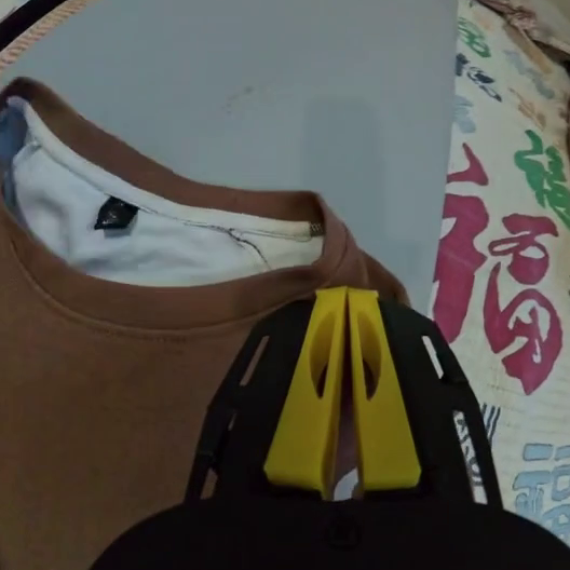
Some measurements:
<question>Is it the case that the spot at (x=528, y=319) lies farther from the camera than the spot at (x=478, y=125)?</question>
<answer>no</answer>
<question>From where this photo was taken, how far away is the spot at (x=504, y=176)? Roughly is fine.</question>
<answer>291 millimetres</answer>
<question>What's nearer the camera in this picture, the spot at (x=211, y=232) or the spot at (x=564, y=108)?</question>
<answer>the spot at (x=211, y=232)</answer>
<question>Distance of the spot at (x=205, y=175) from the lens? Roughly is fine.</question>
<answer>212 millimetres</answer>
